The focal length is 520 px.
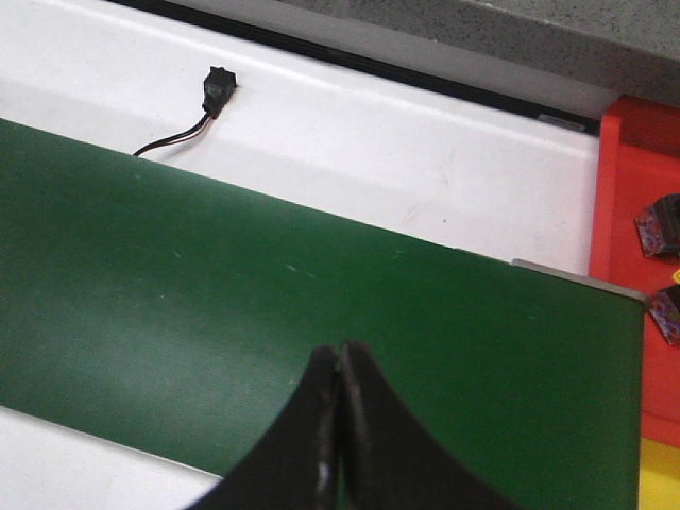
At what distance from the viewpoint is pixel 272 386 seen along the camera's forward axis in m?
0.262

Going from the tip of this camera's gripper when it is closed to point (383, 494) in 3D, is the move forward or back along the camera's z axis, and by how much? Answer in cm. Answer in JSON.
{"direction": "back", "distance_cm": 5.5}

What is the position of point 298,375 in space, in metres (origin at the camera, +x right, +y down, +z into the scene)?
(-0.023, 0.067, 0.265)

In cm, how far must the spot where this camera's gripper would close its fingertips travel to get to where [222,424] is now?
15.8

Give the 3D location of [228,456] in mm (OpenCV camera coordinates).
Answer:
(-54, 100, 247)

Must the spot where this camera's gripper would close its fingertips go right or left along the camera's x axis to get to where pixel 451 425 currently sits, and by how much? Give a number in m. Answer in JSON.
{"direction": "right", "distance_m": 0.052}

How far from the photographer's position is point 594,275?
0.343m

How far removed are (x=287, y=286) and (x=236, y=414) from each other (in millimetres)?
71

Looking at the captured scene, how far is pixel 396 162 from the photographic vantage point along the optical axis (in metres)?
0.408

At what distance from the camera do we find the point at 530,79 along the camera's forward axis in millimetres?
406

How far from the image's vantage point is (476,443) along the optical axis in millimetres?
254

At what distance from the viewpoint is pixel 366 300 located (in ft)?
0.932

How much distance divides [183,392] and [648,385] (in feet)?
0.942

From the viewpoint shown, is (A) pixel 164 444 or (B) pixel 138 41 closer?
(A) pixel 164 444

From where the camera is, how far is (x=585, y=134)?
1.406ft

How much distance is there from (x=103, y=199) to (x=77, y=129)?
139 mm

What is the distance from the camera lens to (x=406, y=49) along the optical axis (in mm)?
419

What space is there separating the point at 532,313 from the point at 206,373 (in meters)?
0.175

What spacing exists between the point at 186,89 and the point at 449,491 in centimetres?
42.4

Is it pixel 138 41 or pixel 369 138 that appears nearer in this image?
pixel 369 138

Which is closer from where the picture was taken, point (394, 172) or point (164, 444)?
point (164, 444)

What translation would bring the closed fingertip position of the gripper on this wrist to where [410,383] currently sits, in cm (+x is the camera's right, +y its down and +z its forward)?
(3.3, 3.9, 14.9)

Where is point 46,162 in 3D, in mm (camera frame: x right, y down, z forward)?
(-177, -49, 312)

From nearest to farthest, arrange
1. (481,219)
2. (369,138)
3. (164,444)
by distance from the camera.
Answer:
1. (164,444)
2. (481,219)
3. (369,138)

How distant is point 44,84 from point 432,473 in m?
0.467

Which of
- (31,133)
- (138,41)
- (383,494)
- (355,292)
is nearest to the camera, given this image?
(383,494)

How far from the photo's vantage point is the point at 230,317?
0.277 meters
